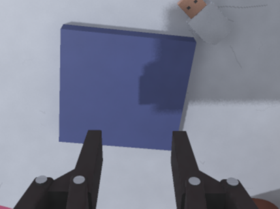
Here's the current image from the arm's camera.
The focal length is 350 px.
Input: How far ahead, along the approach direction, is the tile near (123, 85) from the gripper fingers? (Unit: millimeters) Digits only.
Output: 50
